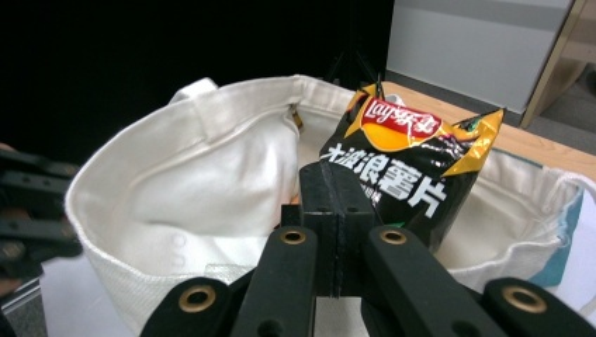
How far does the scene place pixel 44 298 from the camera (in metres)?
0.299

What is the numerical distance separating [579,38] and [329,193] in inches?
56.92

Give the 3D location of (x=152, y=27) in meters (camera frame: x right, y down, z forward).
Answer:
(-0.496, -0.484, 1.040)

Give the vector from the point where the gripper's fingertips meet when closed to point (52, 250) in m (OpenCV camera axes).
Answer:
(-0.133, 0.035, 0.042)

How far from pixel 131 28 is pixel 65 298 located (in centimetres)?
97.5

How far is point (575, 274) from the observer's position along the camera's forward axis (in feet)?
0.858

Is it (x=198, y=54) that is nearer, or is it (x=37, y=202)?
(x=37, y=202)

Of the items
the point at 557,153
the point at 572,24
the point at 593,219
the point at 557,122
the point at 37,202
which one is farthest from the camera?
the point at 557,122

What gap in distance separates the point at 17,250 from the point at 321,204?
0.160 meters

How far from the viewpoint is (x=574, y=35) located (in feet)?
3.489

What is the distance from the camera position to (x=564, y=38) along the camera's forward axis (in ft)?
3.535

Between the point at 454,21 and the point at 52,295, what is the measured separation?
5.133 ft

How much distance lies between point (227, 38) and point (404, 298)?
1.307m

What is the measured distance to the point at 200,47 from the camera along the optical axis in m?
1.161

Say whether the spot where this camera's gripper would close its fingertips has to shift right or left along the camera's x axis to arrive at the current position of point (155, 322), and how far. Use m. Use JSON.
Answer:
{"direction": "left", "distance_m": 0.033}

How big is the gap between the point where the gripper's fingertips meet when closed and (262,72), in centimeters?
133.3

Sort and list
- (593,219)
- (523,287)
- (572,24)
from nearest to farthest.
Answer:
1. (523,287)
2. (593,219)
3. (572,24)

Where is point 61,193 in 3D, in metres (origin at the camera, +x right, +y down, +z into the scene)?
(-0.130, 0.014, 0.167)

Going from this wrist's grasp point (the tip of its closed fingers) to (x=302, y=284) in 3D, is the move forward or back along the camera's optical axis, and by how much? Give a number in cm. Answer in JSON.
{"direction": "back", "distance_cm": 5.6}

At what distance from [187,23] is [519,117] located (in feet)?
4.634

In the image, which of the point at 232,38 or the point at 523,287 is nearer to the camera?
the point at 523,287

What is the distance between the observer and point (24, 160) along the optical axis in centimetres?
17.4

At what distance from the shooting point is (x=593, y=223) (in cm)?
29.6

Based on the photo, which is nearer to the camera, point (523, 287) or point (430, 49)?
point (523, 287)

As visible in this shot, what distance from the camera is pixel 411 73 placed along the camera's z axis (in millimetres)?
1613

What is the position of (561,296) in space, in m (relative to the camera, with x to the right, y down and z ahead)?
(0.217, 0.106, 0.250)

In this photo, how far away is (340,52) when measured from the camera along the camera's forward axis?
1.488 m
